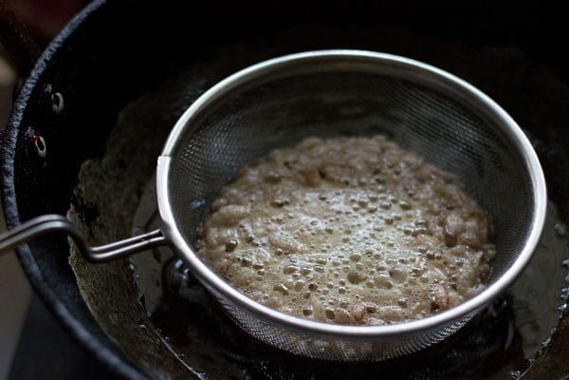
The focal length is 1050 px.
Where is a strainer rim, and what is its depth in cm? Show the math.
Position in the image: (341, 329)
Edges: (156, 195), (546, 200)
Size in the image = √((546 - 156)² + (200 - 195)²) = 390 px
Physical size ≈ 14.9 cm
Depth = focal length × physical size / size in the image = 1050 × 14.9 / 390 = 40.1 cm
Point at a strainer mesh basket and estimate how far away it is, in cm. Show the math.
Position in the image: (355, 113)
Edges: (170, 153), (534, 179)
Size in the image = √((534 - 170)² + (179 - 153)²) = 365 px
Physical size ≈ 16.2 cm
Depth = focal length × physical size / size in the image = 1050 × 16.2 / 365 = 46.6 cm
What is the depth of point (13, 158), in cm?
38.6
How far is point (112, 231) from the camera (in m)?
0.441
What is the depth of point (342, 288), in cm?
41.3
